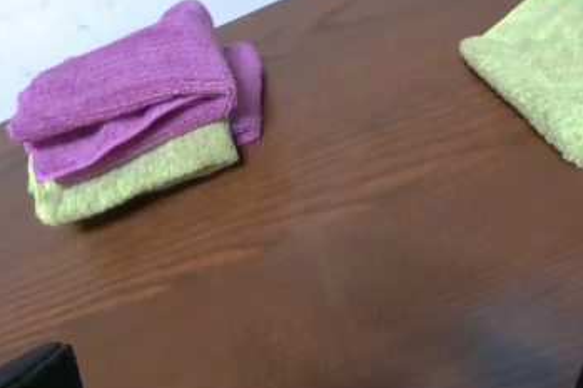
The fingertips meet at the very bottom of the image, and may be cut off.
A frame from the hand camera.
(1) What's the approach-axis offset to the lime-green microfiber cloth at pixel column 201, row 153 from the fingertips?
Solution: 0.276 meters.
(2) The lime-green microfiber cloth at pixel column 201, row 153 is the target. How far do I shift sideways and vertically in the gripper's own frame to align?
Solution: 0.084 meters left; 0.077 meters down.
